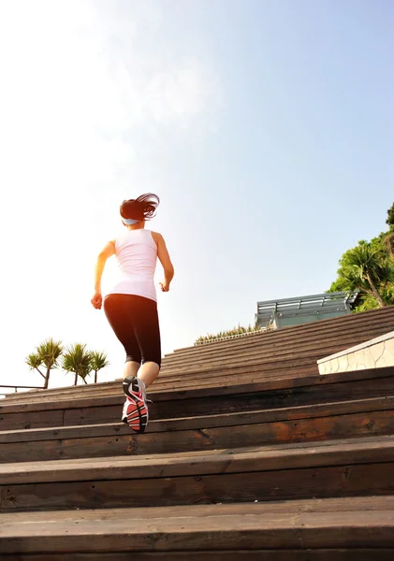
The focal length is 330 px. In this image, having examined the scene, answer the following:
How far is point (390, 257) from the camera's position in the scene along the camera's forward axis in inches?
834

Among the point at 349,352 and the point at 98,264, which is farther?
the point at 349,352

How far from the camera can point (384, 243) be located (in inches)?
883

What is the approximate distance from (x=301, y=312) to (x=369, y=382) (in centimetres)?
1869

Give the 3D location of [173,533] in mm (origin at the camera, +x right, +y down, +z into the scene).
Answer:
(-89, 958, 1237)

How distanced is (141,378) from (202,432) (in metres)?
0.52

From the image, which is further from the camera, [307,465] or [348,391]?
[348,391]

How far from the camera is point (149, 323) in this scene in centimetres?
236

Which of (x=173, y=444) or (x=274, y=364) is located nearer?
(x=173, y=444)

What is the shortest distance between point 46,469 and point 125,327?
1002 millimetres

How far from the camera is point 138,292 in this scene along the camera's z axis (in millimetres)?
2398

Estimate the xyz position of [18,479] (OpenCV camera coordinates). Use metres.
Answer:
(-0.96, 1.06, 1.75)

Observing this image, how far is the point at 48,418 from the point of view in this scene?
2469mm

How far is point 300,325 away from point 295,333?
39 cm

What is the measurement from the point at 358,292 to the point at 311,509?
24596 mm

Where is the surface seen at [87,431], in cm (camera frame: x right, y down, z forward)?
(-70, 97, 209)

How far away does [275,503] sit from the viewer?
4.74 ft

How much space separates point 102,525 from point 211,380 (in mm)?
3396

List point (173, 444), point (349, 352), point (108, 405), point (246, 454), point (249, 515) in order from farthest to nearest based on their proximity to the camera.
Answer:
point (349, 352)
point (108, 405)
point (173, 444)
point (246, 454)
point (249, 515)

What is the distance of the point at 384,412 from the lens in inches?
71.2

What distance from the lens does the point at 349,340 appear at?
5.72 meters

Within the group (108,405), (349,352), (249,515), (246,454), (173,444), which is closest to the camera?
(249,515)

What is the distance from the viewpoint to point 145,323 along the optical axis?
7.71ft
